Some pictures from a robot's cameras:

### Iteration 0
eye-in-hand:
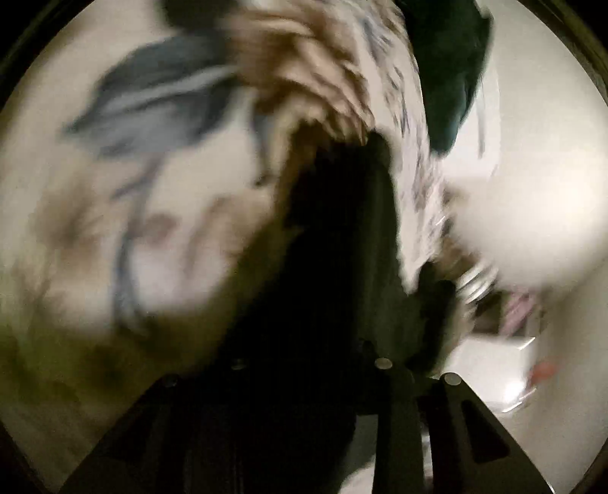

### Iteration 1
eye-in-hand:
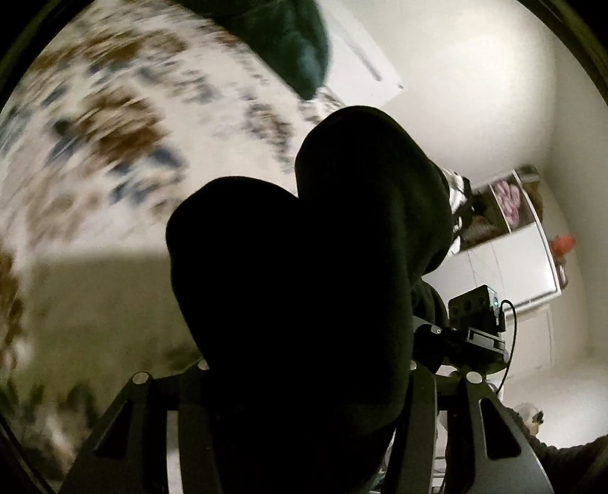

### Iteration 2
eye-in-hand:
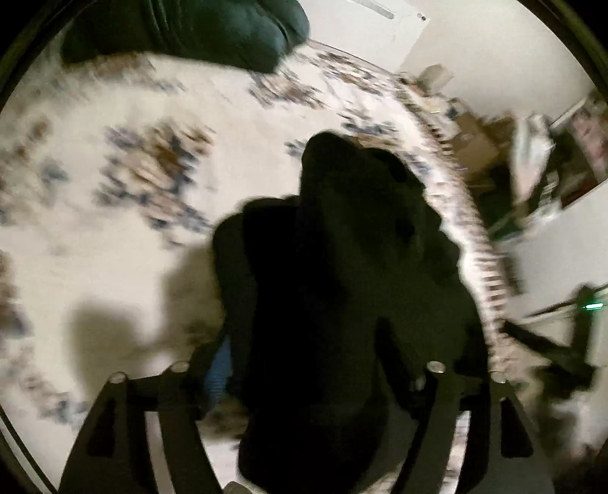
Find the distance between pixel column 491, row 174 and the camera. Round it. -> approximately 127 cm
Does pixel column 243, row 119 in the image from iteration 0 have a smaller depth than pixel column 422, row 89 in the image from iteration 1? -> yes
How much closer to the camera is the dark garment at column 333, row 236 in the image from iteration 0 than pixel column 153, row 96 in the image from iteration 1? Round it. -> 15 cm
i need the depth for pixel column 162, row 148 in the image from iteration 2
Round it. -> approximately 28 cm
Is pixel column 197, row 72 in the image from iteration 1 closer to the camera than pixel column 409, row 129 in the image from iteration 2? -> yes
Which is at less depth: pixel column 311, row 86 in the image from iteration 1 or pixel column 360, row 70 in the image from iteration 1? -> pixel column 311, row 86 in the image from iteration 1
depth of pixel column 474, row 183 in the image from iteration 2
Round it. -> approximately 144 cm
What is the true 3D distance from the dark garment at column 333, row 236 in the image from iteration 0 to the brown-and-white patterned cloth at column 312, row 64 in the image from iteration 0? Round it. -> approximately 9 cm
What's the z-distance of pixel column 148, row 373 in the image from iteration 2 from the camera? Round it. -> approximately 19 cm
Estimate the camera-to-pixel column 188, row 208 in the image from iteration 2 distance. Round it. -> approximately 27 cm
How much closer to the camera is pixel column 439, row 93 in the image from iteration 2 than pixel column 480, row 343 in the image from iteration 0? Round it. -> 108 cm
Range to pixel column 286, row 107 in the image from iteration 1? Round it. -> approximately 60 cm
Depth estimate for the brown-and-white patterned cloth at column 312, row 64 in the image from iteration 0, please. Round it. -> approximately 8 cm
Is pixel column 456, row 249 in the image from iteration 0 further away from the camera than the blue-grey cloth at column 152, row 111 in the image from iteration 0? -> yes
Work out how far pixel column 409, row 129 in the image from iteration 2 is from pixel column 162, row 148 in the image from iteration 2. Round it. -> approximately 70 cm
